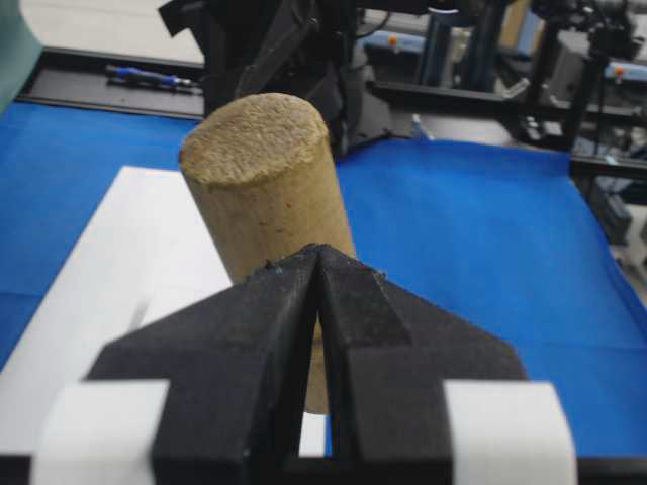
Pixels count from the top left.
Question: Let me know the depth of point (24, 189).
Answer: 61.5 cm

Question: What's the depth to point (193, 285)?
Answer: 52.2 cm

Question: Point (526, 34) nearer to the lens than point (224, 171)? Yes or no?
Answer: no

